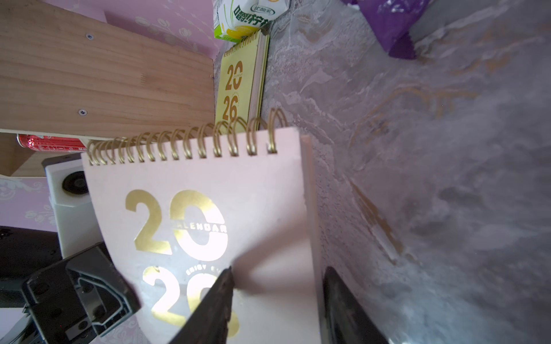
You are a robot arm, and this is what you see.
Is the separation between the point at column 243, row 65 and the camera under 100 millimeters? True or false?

False.

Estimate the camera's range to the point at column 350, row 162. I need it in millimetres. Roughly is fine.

136 millimeters.

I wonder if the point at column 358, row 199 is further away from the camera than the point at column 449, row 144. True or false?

True.

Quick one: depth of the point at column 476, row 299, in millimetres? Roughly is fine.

82 millimeters.

